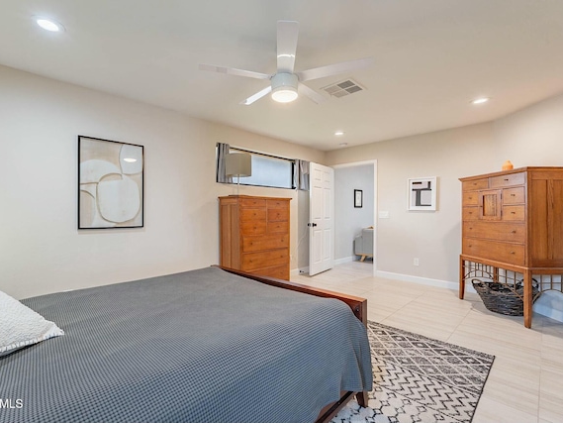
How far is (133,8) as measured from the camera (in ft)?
5.60

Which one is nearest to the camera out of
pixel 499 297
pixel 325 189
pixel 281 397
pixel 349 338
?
pixel 281 397

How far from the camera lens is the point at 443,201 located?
14.8ft

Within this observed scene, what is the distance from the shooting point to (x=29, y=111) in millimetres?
2435

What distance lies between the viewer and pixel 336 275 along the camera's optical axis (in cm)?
528

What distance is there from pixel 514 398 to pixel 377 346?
0.93 m

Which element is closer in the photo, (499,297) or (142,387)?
(142,387)

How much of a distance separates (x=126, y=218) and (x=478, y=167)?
500cm

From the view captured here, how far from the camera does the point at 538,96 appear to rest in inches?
127

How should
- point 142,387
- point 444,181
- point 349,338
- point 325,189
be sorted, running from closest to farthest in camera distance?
point 142,387 < point 349,338 < point 444,181 < point 325,189

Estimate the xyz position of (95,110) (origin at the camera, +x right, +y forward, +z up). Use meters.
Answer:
(-2.05, 2.84, 1.10)

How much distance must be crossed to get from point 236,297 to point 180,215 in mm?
2150

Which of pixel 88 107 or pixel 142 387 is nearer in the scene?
pixel 142 387

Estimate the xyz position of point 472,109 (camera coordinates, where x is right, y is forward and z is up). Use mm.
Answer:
(2448, 3597, 1312)

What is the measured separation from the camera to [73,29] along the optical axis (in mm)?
1872

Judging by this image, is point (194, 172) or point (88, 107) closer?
point (88, 107)

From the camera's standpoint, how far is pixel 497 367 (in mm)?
2234

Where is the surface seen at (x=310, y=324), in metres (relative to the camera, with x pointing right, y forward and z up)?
(0.14, 1.41, -0.59)

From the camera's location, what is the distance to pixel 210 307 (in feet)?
5.19

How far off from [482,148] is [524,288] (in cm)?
217

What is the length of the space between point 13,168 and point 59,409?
2649 mm

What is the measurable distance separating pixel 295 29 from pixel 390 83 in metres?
1.60

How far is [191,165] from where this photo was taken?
3.69 m
